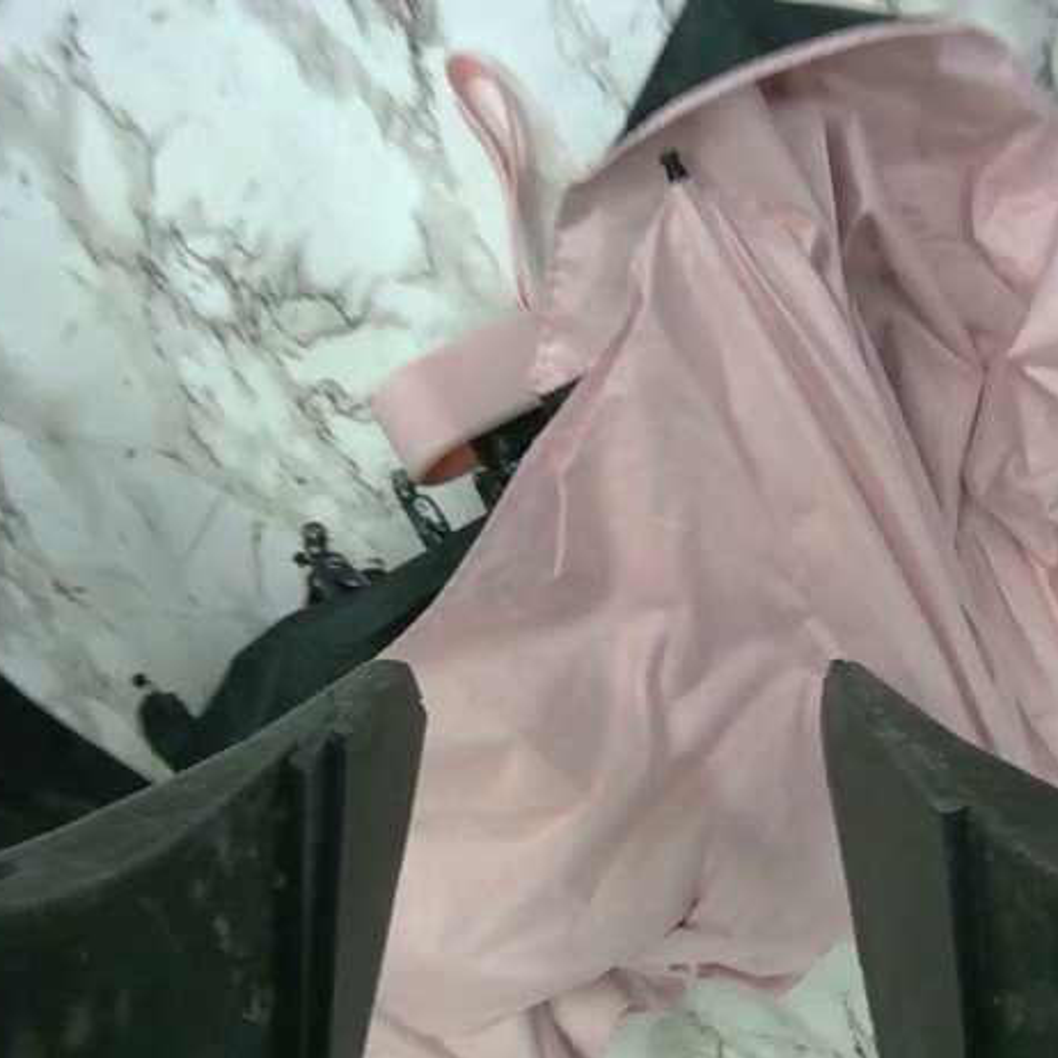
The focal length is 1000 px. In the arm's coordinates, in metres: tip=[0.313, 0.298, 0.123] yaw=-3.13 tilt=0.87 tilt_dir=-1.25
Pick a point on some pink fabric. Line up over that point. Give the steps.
Pink fabric: at (843, 470)
Going straight down, the gripper lands at: (710, 638)
Offset right in the picture ≈ 0.024 m
Offset up in the picture ≈ 0.032 m
Picture right, in the arm's axes = (cos(yaw), sin(yaw)) = (cos(-3.13), sin(-3.13)) = (-1.000, -0.012)
Picture up, in the arm's axes = (-sin(yaw), cos(yaw)) = (0.012, -1.000)
Move = offset right × picture right + offset up × picture up = 0.024 × (-1.000, -0.012) + 0.032 × (0.012, -1.000) = (-0.024, -0.032) m
New position = tip + move = (0.313, 0.298) + (-0.024, -0.032) = (0.289, 0.266) m
Length of the move = √((-0.024)² + (-0.032)²) = 0.040 m
Already lined up (within 0.02 m)? 0.040 ≥ 0.02, so no
